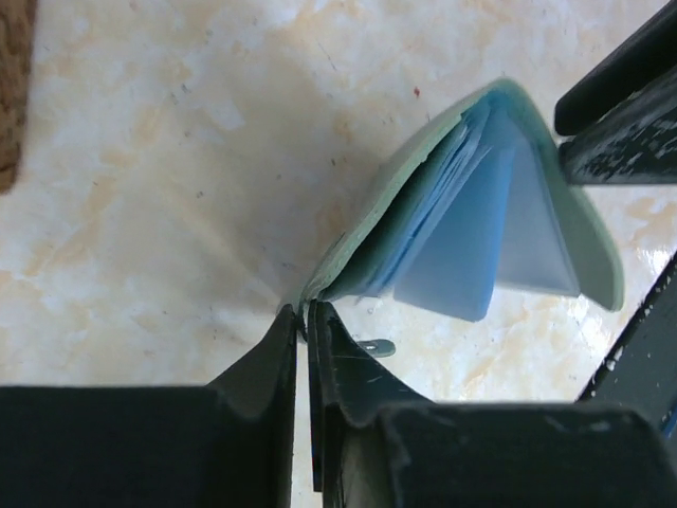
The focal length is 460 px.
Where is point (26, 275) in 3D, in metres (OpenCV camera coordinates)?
(-0.117, 0.008, 0.163)

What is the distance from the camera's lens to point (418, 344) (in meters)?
0.232

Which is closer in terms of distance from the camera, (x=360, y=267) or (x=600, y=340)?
(x=360, y=267)

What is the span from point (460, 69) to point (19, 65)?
0.206 metres

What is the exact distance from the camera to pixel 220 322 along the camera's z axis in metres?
0.192

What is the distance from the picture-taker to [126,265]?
177 millimetres

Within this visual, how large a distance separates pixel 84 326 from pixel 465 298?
146 mm

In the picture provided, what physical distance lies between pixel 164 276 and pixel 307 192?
0.074 m

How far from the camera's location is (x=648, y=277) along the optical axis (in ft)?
1.004

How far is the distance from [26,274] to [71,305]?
19mm

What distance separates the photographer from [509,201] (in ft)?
0.476

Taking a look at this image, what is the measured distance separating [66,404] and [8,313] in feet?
0.533

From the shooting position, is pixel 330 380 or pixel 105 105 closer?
pixel 330 380

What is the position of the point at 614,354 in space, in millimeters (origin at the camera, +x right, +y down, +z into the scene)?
(169, 61, 290)

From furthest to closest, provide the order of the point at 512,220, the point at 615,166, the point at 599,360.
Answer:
the point at 599,360
the point at 512,220
the point at 615,166

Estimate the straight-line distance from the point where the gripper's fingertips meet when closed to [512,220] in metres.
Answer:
0.072

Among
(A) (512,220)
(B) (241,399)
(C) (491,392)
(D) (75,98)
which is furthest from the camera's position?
(C) (491,392)

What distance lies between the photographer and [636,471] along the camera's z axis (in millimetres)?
33

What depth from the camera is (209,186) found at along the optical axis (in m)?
0.193

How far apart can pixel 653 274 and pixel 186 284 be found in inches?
11.56

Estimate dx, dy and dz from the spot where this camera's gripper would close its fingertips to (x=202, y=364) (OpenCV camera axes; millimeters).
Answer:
(-47, 27, 39)

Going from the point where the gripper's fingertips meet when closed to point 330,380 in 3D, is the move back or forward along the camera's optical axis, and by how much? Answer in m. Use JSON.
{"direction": "back", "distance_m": 0.059}

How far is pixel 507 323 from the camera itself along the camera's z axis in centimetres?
25.6

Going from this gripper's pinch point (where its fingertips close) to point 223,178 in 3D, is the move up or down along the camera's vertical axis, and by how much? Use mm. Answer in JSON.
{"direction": "up", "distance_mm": 52}

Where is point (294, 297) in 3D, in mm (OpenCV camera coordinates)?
(-20, 20, 206)

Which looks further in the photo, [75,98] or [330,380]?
[75,98]

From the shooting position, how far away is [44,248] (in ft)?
0.544
